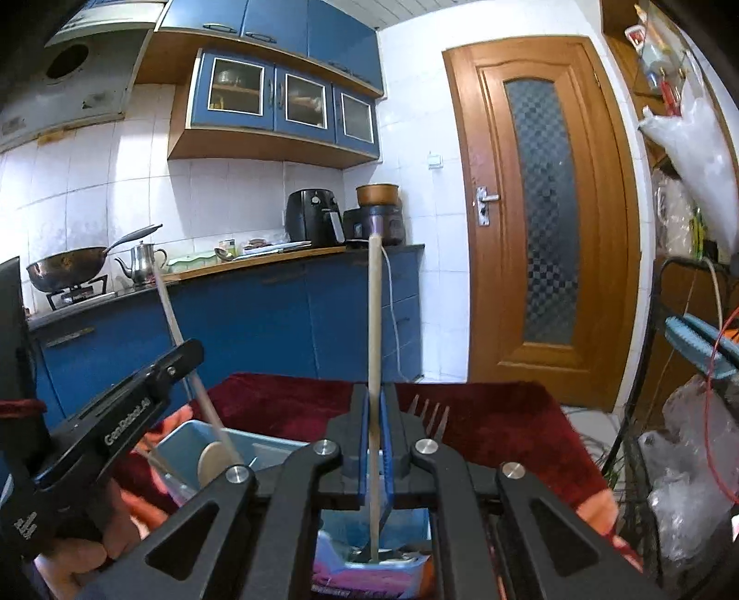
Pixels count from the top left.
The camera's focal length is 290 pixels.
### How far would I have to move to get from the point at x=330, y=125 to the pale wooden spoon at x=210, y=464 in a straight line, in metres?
1.432 m

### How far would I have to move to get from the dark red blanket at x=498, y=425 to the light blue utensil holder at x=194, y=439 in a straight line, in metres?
0.328 m

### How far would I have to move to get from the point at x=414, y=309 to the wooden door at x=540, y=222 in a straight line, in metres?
0.793 m

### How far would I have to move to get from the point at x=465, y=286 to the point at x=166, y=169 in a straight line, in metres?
1.528 m

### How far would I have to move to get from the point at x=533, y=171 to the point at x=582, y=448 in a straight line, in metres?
1.188 m

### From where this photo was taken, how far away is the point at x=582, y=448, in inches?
9.0 in

